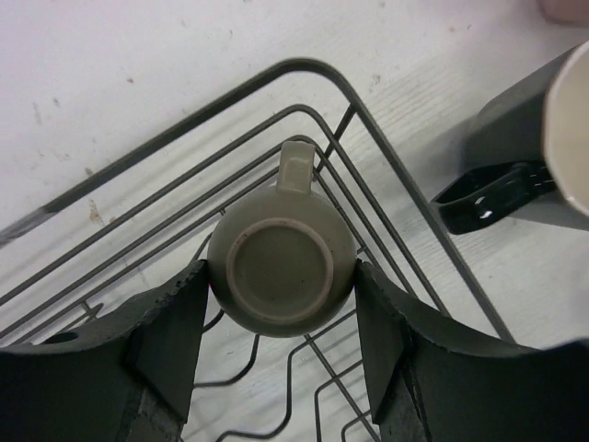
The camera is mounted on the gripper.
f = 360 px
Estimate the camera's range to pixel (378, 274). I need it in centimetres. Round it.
Roughly 12 centimetres.
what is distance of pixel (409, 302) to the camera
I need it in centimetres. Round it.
Roughly 9 centimetres.
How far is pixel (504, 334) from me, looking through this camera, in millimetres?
Roughly 136 millimetres.
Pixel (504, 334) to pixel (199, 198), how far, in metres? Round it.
Roughly 0.19 metres.
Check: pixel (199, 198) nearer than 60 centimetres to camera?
Yes.
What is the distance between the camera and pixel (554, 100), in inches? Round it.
Roughly 5 inches.
